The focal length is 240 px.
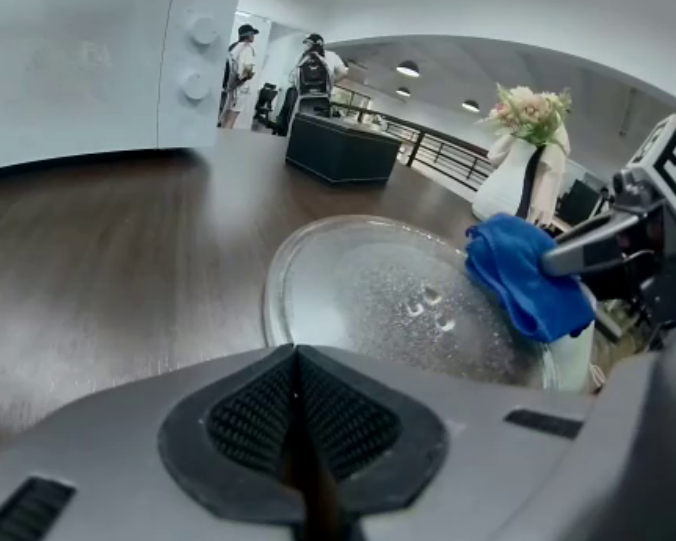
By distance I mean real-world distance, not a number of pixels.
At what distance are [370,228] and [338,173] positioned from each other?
0.476 feet

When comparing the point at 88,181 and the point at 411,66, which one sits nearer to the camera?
the point at 88,181

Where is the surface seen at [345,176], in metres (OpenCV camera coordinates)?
(0.017, -0.158, 0.381)

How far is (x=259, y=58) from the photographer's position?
3.40 meters

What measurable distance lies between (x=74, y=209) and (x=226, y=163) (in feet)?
0.75

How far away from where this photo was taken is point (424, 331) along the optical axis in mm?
173

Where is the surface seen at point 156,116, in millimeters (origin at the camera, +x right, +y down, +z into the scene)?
(-237, -199, 212)

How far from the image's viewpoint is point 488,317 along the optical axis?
21.2 centimetres

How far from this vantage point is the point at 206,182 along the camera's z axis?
0.816 feet

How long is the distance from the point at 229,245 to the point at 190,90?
242 millimetres

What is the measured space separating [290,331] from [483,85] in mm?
4960

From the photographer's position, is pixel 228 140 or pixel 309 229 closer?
pixel 309 229

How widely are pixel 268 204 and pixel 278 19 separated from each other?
218.07 inches

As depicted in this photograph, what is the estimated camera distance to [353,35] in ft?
9.90

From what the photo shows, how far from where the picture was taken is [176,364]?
0.10 m

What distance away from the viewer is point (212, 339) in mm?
118

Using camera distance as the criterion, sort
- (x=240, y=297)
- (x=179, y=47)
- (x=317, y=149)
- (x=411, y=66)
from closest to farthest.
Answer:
(x=240, y=297) < (x=179, y=47) < (x=317, y=149) < (x=411, y=66)

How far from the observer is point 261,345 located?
128 millimetres

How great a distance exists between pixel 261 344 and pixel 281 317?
2.0 cm

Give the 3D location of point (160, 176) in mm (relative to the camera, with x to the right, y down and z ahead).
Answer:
(-217, -111, 224)

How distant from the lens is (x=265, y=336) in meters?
0.13

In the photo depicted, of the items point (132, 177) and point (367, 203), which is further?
point (367, 203)

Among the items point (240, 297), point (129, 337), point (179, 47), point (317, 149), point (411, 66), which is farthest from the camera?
point (411, 66)
